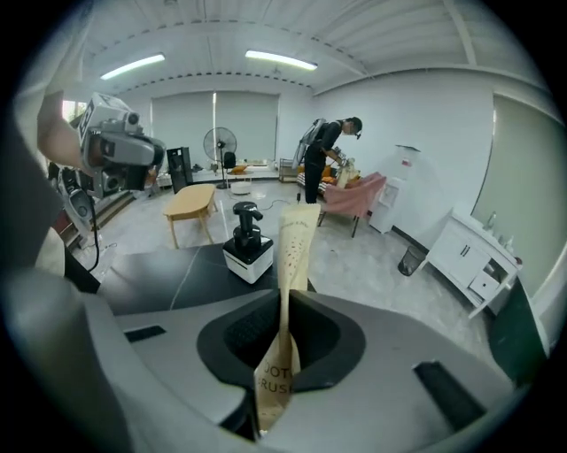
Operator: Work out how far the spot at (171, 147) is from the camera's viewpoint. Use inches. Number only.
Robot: 112
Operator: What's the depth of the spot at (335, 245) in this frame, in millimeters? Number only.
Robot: 1589
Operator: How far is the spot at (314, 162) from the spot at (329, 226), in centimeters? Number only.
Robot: 97
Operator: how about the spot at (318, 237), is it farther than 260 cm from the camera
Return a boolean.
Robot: false
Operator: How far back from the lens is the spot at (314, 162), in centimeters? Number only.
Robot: 170
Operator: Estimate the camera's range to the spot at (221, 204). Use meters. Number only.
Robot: 2.38
